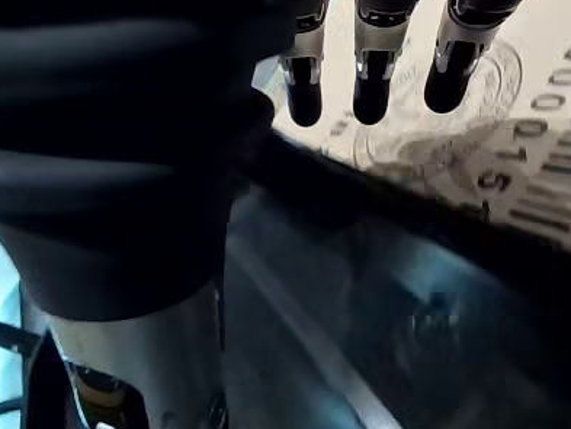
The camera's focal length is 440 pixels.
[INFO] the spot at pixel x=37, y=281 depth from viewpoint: 6.4 cm
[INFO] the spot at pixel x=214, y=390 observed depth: 8.3 cm
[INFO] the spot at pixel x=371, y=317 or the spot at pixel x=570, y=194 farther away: the spot at pixel x=371, y=317
